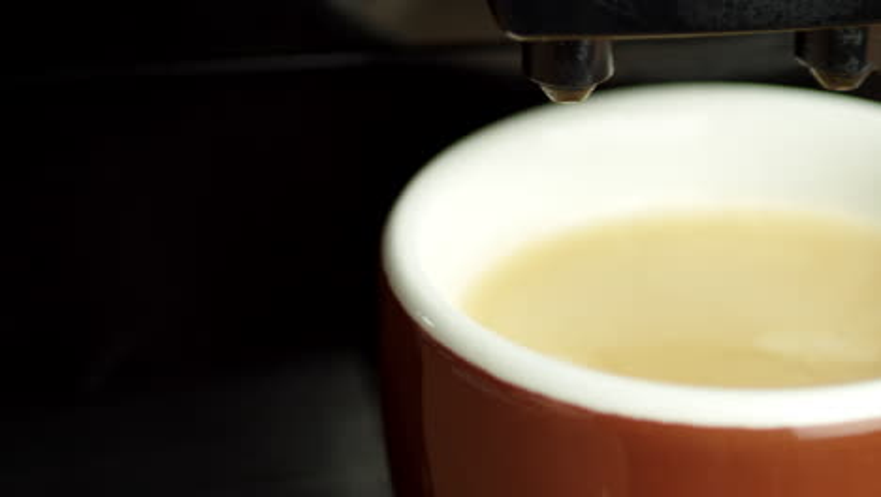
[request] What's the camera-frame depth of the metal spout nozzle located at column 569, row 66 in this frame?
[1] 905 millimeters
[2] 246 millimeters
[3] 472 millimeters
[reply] 2
